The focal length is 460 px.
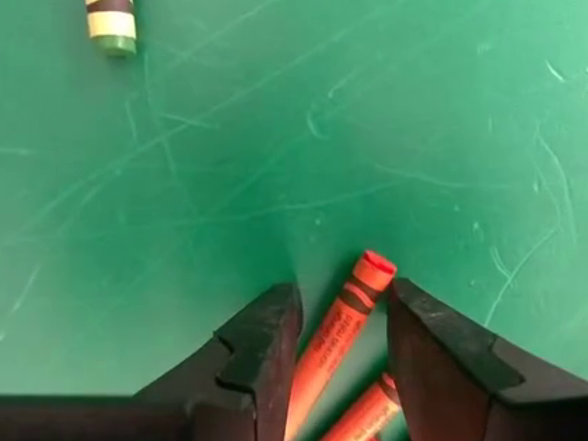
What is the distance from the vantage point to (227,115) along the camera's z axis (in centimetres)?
9.7

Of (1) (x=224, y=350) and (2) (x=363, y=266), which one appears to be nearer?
(1) (x=224, y=350)

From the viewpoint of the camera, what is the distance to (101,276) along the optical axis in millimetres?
102

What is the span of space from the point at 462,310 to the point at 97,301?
0.084 metres

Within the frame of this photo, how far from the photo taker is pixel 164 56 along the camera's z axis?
3.70 inches

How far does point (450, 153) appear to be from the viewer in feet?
0.329

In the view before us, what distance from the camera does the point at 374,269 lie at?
0.100 m

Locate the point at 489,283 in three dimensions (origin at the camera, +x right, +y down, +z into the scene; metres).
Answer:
(0.046, 0.015, 0.106)

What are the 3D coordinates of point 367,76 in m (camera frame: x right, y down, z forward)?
(0.016, -0.030, 0.096)

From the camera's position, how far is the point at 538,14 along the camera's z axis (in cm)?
9.6

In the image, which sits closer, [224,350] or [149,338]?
[224,350]

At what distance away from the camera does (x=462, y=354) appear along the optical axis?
2.71 inches

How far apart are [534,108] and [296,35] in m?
0.054

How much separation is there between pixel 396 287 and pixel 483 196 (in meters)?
0.029

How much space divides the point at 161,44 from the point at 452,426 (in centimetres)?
8.9

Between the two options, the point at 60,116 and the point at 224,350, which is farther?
the point at 60,116

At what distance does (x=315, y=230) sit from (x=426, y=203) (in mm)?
26

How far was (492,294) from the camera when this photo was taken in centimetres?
10.7

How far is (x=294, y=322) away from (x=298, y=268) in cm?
1.3

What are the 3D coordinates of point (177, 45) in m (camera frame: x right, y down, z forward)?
(-0.024, -0.036, 0.094)

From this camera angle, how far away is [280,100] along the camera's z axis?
97 mm
